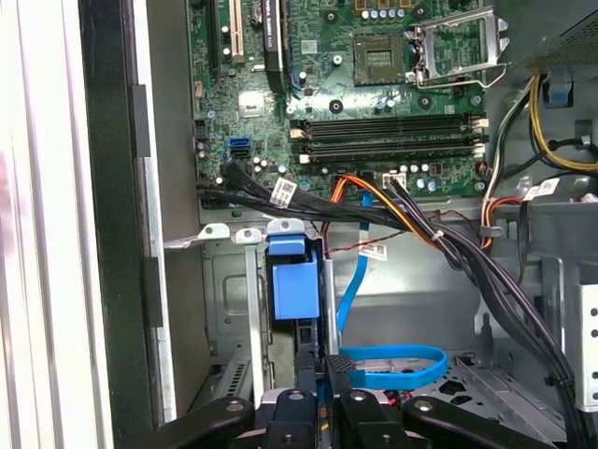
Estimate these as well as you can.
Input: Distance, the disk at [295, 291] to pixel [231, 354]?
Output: about 185 mm
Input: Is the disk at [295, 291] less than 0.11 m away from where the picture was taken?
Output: no
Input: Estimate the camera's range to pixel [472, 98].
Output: about 311 mm
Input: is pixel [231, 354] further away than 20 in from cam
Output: no
